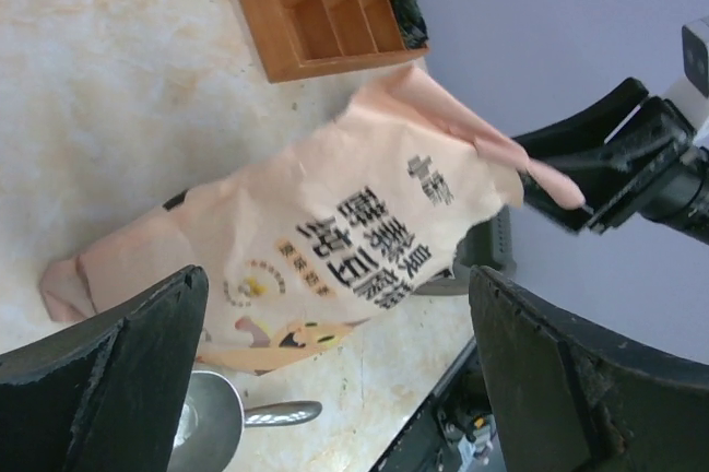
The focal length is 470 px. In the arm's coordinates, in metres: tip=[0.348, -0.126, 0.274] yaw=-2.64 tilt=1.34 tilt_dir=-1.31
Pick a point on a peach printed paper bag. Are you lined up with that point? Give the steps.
Peach printed paper bag: pixel (323, 232)
Going straight down, the gripper lands at: (63, 342)
Error right in the picture ≈ 0.067 m
Error up in the picture ≈ 0.052 m
Picture right, in the arm's axes = (cos(yaw), sin(yaw)) = (cos(-2.64), sin(-2.64)) = (-0.877, -0.481)
Picture up, in the arm's axes = (-sin(yaw), cos(yaw)) = (0.481, -0.877)
Move = error right * picture right + error up * picture up = 0.067 * (-0.877, -0.481) + 0.052 * (0.481, -0.877) = (-0.034, -0.078) m
Target = tip + move = (0.348, -0.126) + (-0.034, -0.078) = (0.314, -0.204) m
Length of the move = sqrt((-0.034)^2 + (-0.078)^2) = 0.085 m
Lined up (within 0.02 m)? 0.085 >= 0.02, so no
